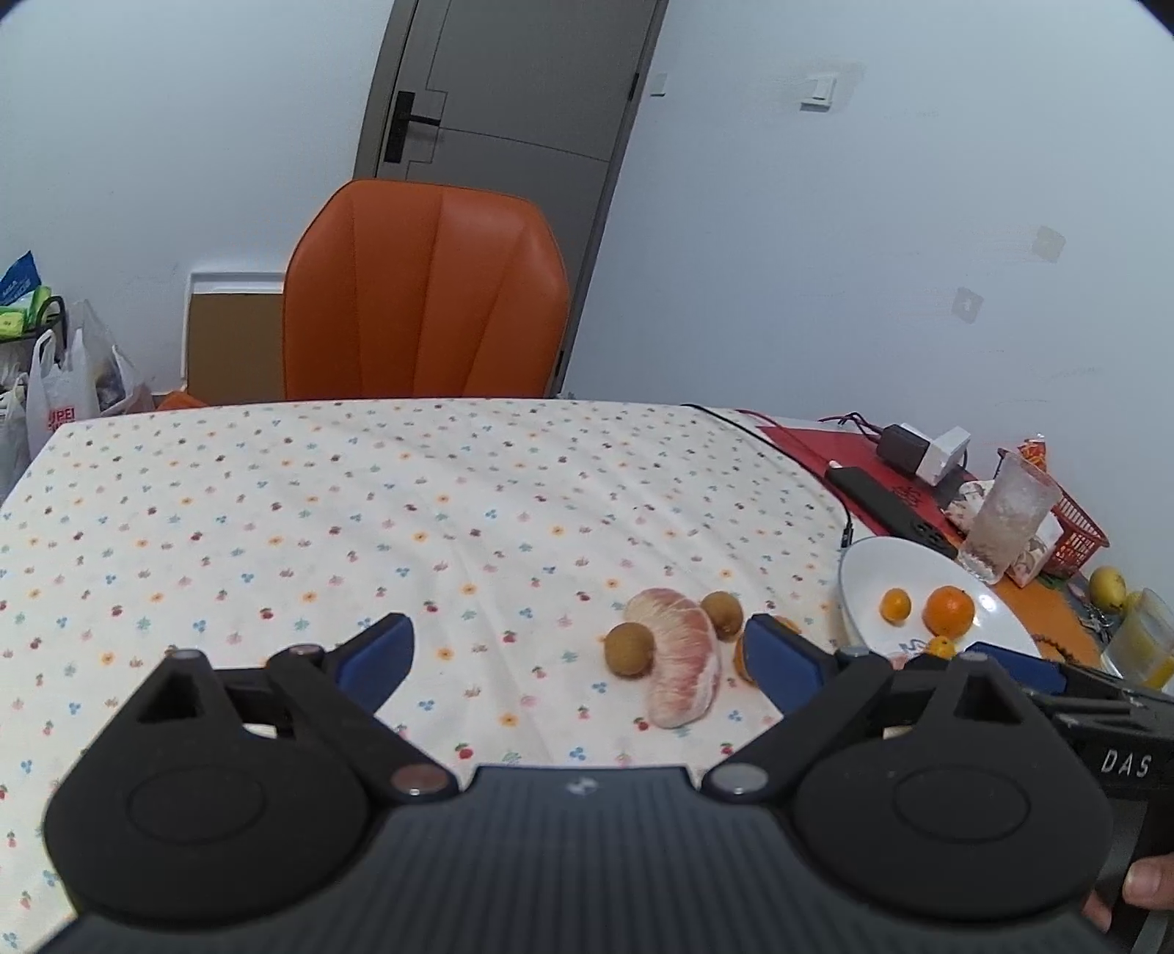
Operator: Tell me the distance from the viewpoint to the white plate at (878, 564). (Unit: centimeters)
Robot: 37.1 cm
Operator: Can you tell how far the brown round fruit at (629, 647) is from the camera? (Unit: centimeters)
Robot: 26.5 cm
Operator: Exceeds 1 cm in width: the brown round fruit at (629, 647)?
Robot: yes
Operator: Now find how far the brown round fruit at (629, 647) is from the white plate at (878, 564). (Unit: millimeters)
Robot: 230 mm
